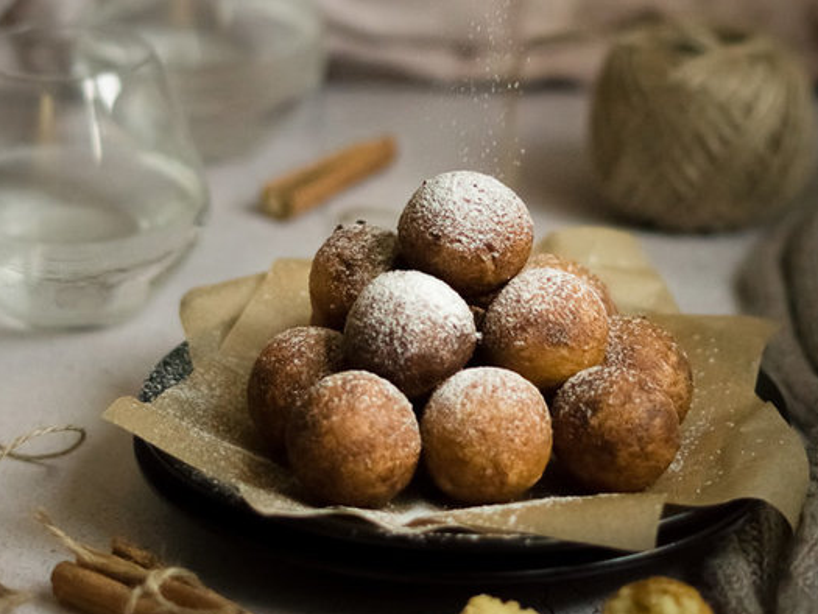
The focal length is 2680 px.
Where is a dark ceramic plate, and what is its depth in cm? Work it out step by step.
Location: (415, 546)
Edges: (148, 480), (737, 522)
Apparent size = sqrt((737 - 148)^2 + (522 - 480)^2) = 590 px
Physical size ≈ 16.2 cm
Distance from the camera = focal length * physical size / apparent size = 2680 * 16.2 / 590 = 73.6 cm
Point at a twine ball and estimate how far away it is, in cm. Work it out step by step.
Location: (700, 127)
Edges: (589, 119), (814, 134)
Apparent size = sqrt((814 - 589)^2 + (134 - 119)^2) = 225 px
Physical size ≈ 8.5 cm
Distance from the camera = focal length * physical size / apparent size = 2680 * 8.5 / 225 = 101.2 cm
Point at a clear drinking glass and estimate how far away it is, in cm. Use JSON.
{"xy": [214, 8], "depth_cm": 109.4}
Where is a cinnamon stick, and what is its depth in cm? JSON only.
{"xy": [137, 613], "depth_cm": 74.5}
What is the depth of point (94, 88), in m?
0.91
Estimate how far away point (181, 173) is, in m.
0.94
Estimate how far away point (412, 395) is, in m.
0.77
